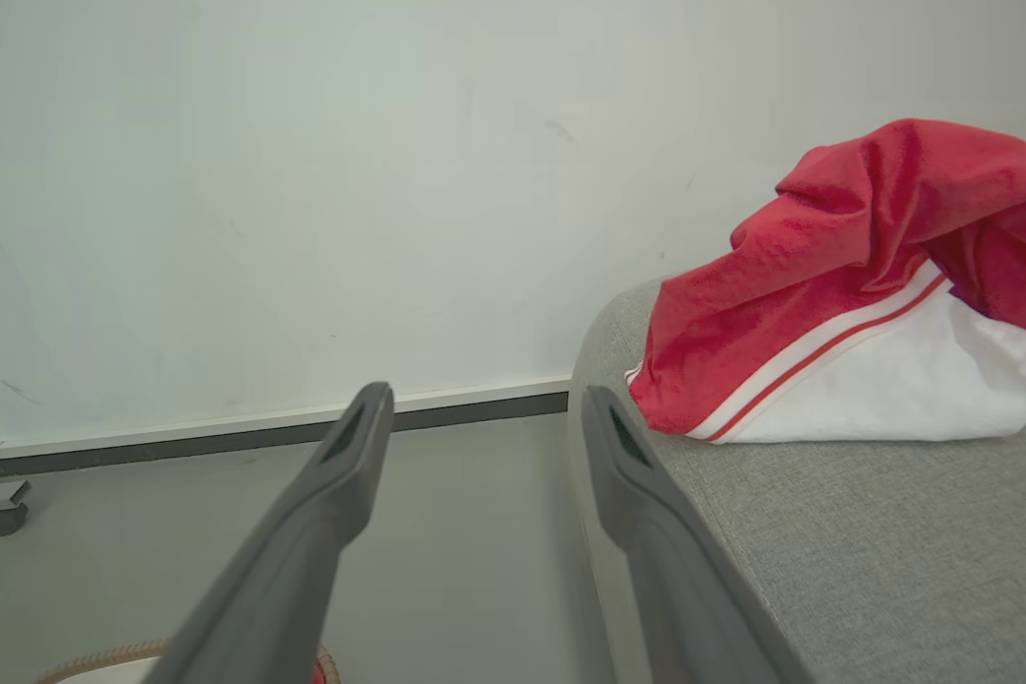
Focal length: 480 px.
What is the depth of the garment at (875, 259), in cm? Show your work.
Real size ≈ 13.5 cm
Edge pixels: (874, 132), (877, 438)
Apparent size = √((877 - 874)² + (438 - 132)²) = 306 px
Distance from the camera = focal length · real size / apparent size = 480 · 13.5 / 306 = 21.2 cm
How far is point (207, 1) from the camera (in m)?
0.479
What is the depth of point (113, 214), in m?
0.596
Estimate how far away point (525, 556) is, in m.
0.594
